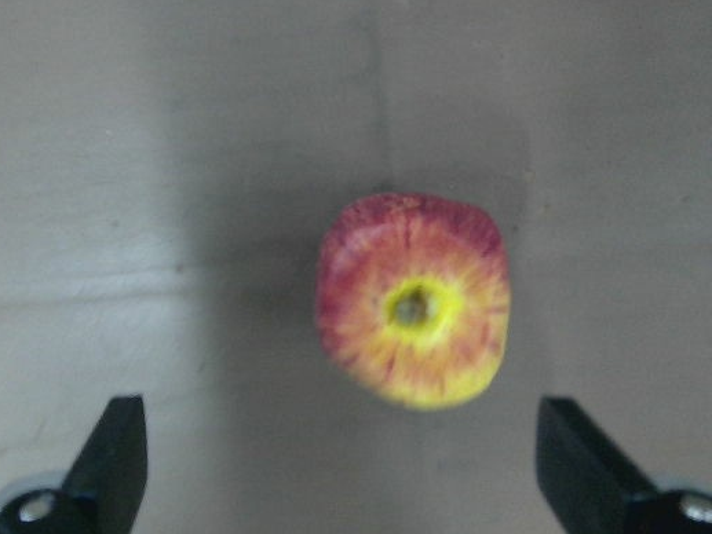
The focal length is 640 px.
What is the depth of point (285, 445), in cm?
23.8
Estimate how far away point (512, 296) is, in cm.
22.0
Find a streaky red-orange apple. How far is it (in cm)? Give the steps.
Position in the image: (413, 284)
Opposite edges: (402, 404), (423, 194)
Size in the image = √((423 − 402)² + (404 − 194)²) = 211 px
Real size ≈ 5.3 cm
Depth = focal length × real size / size in the image = 640 × 5.3 / 211 = 16.1 cm
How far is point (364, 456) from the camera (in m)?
0.236
